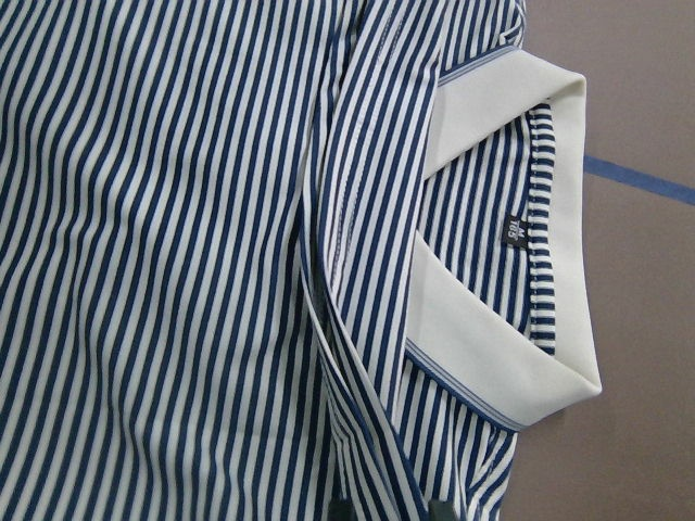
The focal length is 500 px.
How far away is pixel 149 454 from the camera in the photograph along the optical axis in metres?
0.188

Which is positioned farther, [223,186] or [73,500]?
[223,186]

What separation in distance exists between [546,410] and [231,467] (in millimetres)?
132

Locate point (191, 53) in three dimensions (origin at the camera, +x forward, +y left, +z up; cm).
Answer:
(23.5, 7.3, 9.6)

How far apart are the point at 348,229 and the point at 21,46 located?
0.163 metres

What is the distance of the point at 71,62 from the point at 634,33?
0.308m

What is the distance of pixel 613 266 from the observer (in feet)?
0.840

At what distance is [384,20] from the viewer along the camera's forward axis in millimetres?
255

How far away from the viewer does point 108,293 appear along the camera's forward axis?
0.201m

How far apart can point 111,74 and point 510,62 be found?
0.633 ft

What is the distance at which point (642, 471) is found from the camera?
0.760 ft

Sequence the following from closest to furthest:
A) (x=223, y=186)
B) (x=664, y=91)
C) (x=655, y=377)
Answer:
(x=223, y=186)
(x=655, y=377)
(x=664, y=91)

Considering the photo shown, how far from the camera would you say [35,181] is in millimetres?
208

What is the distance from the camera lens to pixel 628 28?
30.0 centimetres

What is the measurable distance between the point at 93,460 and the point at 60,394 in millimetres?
28

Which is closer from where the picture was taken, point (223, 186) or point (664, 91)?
point (223, 186)

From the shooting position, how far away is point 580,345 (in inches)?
8.92

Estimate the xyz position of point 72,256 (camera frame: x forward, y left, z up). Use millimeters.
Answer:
(203, 112, 1)

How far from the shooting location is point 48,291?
0.198m

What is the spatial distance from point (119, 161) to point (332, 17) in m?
0.128

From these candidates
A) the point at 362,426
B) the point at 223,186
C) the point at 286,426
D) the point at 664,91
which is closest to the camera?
the point at 362,426

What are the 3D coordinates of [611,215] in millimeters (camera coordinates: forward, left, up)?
(264, -138, 23)
